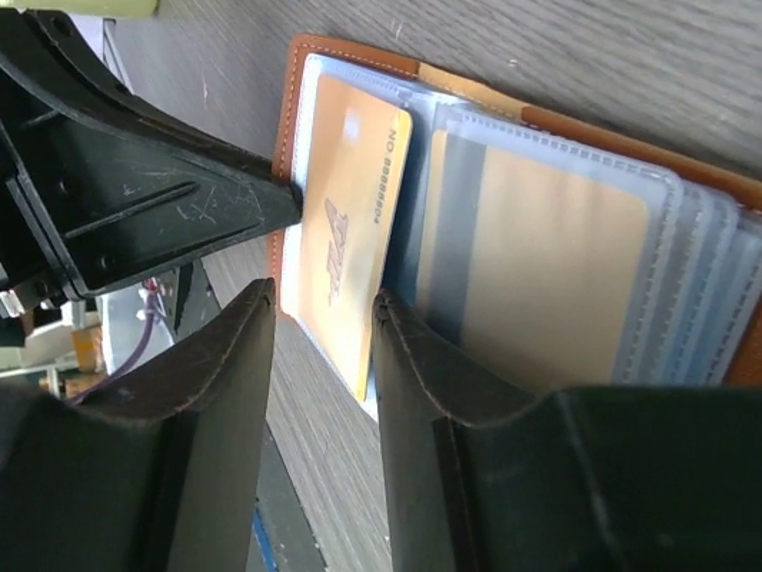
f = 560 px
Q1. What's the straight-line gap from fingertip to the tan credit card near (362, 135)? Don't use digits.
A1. four centimetres

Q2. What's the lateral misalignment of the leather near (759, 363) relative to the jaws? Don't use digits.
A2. six centimetres right

